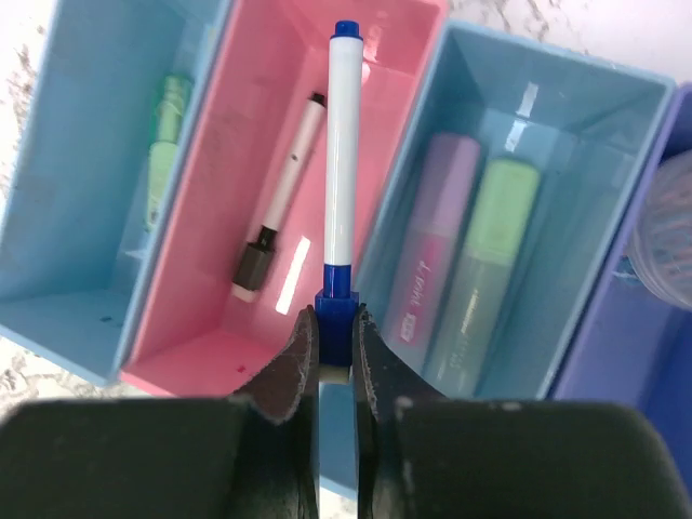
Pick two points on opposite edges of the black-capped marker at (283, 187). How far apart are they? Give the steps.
True span ≈ 11.2 cm
Edges: (242, 298), (318, 94)
Span in the image = √((318 − 242)² + (298 − 94)²) = 218 px
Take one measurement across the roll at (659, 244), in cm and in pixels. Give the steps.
True span ≈ 4.6 cm
Edges: (659, 168), (659, 297)
Span in the image = 297 − 168 = 129 px
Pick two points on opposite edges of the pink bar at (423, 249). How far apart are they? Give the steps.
True span ≈ 2.3 cm
Edges: (403, 244), (452, 257)
Span in the image = √((452 − 403)² + (257 − 244)²) = 51 px
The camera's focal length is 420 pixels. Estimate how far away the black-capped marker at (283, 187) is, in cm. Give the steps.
Distance = focal length × true span / span in the image = 420 × 11.2 / 218 = 21.6 cm
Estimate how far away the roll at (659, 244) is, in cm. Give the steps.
Distance = focal length × true span / span in the image = 420 × 4.6 / 129 = 15.0 cm
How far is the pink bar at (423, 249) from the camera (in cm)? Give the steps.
Distance = focal length × true span / span in the image = 420 × 2.3 / 51 = 18.9 cm
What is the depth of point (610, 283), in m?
0.197
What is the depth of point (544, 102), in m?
0.168
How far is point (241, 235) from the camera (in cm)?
22.4
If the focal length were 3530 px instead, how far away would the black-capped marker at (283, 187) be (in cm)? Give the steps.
Distance = focal length × true span / span in the image = 3530 × 11.2 / 218 = 181.4 cm
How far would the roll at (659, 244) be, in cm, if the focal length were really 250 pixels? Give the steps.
Distance = focal length × true span / span in the image = 250 × 4.6 / 129 = 8.9 cm
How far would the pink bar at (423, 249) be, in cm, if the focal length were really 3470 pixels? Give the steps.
Distance = focal length × true span / span in the image = 3470 × 2.3 / 51 = 156.5 cm
